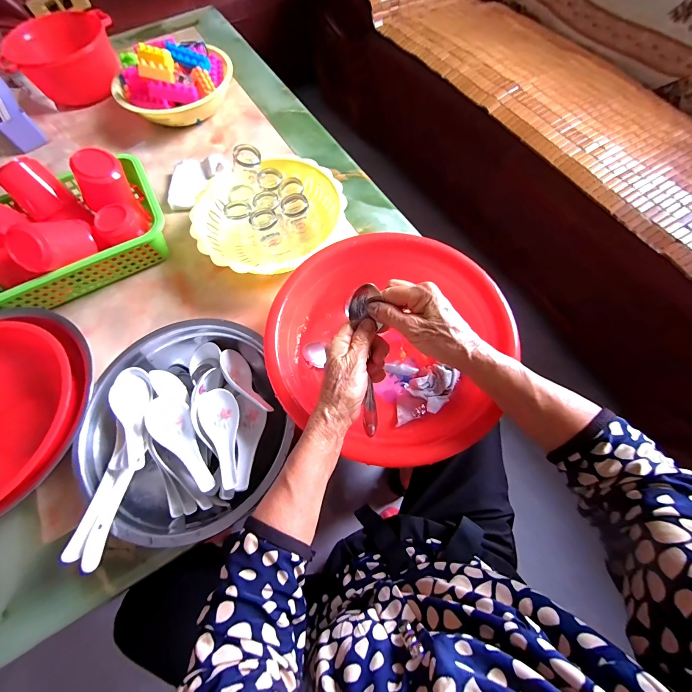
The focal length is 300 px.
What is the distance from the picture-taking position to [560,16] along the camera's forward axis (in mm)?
881

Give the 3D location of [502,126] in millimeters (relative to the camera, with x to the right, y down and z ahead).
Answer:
(389, -545, 752)

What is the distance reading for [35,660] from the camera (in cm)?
103.9

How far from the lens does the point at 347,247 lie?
0.43 metres

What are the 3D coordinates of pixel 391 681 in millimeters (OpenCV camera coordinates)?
(33, 243, 219)

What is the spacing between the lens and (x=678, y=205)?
60.2cm

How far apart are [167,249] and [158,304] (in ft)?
0.33

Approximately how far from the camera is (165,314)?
19.79 inches

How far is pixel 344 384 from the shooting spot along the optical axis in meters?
0.30

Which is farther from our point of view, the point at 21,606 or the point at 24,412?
the point at 24,412

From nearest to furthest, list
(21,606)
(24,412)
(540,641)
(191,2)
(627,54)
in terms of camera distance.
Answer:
(540,641)
(21,606)
(24,412)
(627,54)
(191,2)

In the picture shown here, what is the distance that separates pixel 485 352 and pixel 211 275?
1.526ft

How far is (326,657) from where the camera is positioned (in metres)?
0.26

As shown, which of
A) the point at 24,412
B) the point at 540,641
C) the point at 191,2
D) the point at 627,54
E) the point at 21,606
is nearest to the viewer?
the point at 540,641

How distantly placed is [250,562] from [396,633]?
0.14 metres

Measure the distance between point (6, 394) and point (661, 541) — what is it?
2.479 feet

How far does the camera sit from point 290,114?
68.3cm

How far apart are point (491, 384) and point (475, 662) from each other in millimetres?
206

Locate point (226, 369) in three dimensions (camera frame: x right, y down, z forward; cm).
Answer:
(-16.4, 3.2, 41.7)

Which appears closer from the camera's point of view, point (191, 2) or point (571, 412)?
point (571, 412)

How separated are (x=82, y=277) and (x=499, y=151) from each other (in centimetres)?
95.4

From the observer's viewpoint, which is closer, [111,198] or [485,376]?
[485,376]

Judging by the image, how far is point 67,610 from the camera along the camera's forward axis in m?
0.35
